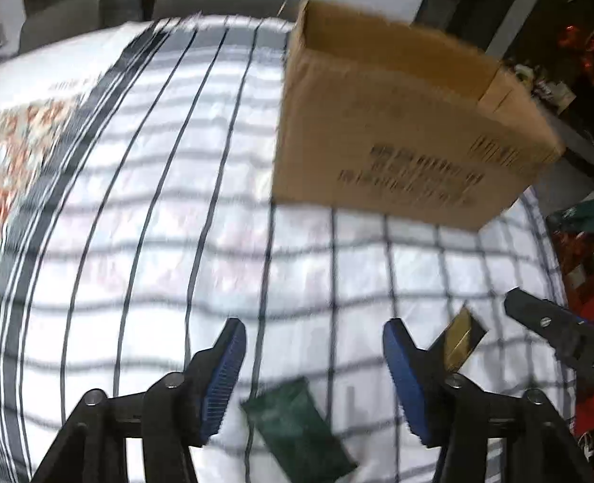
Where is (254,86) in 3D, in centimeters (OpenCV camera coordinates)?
(-6.0, -21.0, 35.6)

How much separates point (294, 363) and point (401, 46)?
312mm

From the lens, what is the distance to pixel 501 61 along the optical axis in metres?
1.592

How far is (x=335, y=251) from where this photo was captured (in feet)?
0.839

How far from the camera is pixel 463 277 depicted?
262mm

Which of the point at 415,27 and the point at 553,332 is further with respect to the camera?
the point at 415,27

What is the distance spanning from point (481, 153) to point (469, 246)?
0.436ft

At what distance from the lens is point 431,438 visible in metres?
0.054

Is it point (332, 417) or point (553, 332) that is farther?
point (332, 417)

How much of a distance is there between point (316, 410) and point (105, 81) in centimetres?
52.3

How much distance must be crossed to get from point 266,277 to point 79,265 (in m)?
0.178

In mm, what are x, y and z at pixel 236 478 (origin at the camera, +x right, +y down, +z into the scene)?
(-47, 169, 157)

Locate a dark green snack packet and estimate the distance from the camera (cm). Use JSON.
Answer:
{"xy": [299, 438], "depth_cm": 17.1}

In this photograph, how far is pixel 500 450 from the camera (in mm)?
176

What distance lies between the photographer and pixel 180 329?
0.207 metres

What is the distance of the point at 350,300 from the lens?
0.236m

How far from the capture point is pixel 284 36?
17.79 inches

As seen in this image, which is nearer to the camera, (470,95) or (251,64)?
(470,95)
